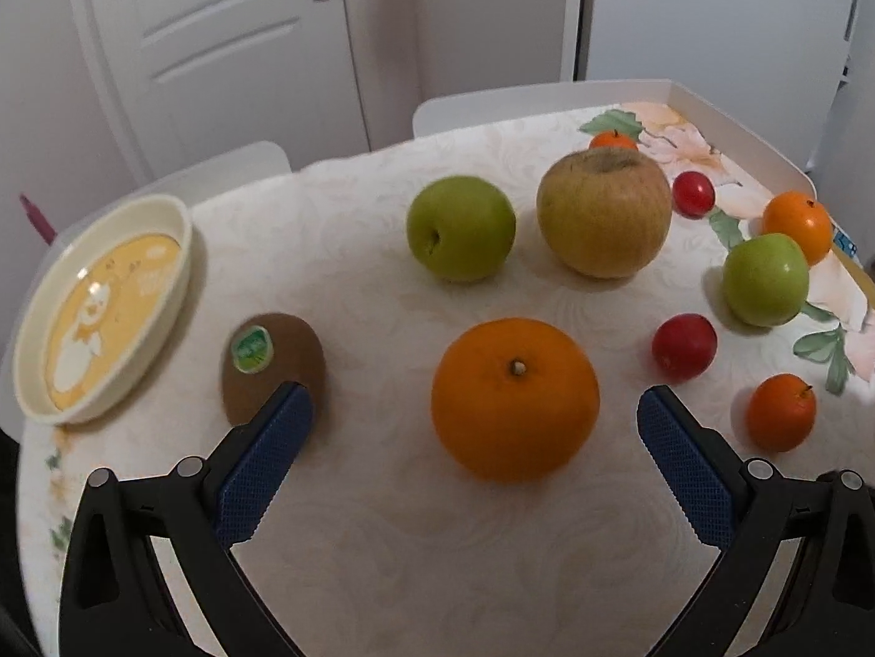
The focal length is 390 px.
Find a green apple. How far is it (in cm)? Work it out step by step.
Pixel: (460, 221)
Edges: (406, 228), (515, 228)
Span in pixels = 515 - 406 = 109 px
Actual span ≈ 5.2 cm
Depth = focal length · actual span / span in pixels = 390 · 5.2 / 109 = 18.6 cm
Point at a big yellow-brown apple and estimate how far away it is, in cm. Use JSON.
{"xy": [603, 204], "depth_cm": 16.0}
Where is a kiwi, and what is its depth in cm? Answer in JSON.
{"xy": [273, 348], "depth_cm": 13.4}
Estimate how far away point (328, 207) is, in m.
0.246
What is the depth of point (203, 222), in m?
0.243
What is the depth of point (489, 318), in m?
0.186
